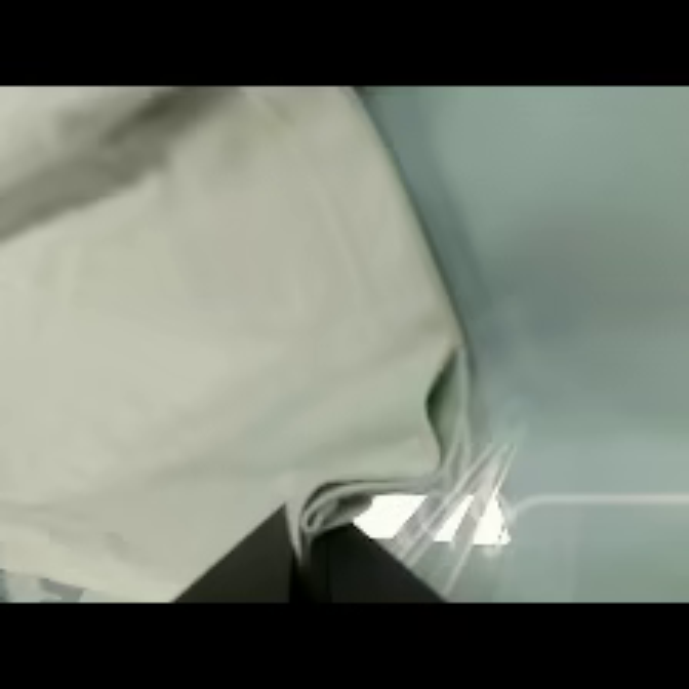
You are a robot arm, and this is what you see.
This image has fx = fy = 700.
### What's the camera depth reading for the spot at pixel (410, 582) in centimeters?
14.0 cm

### Guess how far the spot at pixel (352, 533) is from the lens. Report lengths in centimeters.
16.8 cm

### Which is further into the scene, the spot at pixel (401, 576) or the spot at pixel (327, 262)?
The spot at pixel (327, 262)

